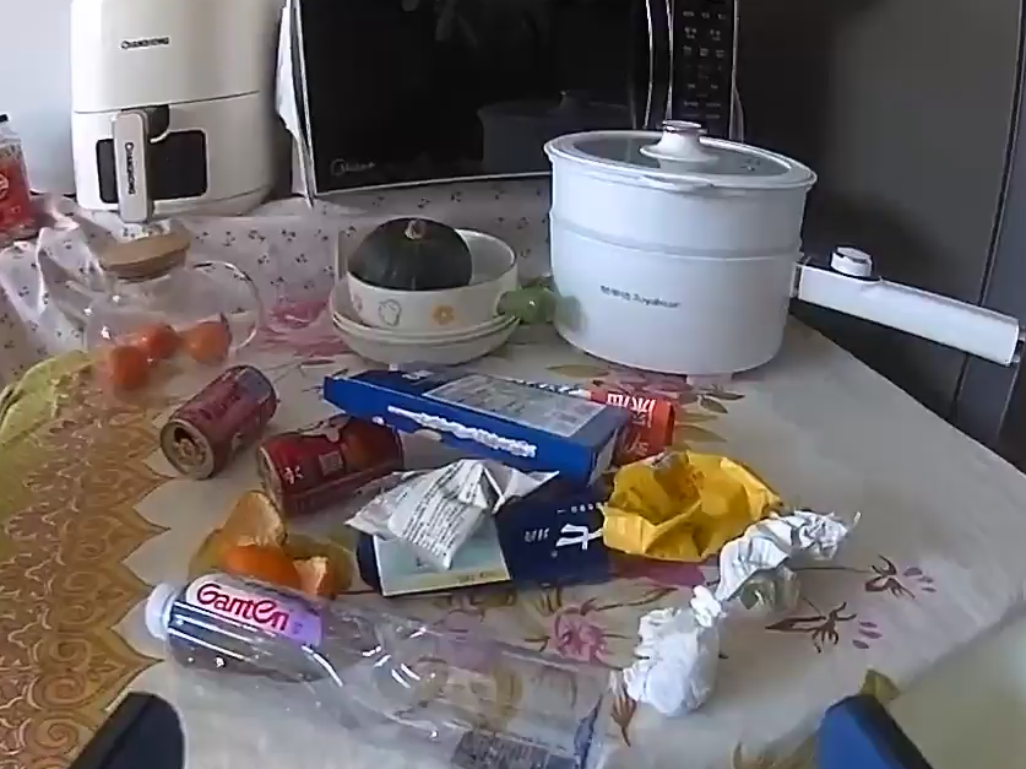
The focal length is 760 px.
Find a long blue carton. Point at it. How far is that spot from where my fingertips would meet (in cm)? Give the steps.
Where the fingertips would meet: pixel (495, 685), depth ≈ 13.1 cm
Long blue carton: pixel (532, 428), depth ≈ 41.6 cm
Forward = object depth − fingertip depth = 41.6 − 13.1 = 28.5 cm
Right of the fingertips ≈ 2.0 cm
Down from the fingertips ≈ -6.8 cm
Distance = √(forward² + right² + down²) = √(28.5² + 2.0² + (-6.8)²) = 29.4 cm
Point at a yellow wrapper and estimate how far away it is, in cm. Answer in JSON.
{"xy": [676, 505], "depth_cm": 40.6}
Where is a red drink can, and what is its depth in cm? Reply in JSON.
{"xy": [226, 417], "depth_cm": 50.5}
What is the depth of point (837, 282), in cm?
56.2
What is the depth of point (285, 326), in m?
0.724
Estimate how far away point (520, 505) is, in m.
0.402
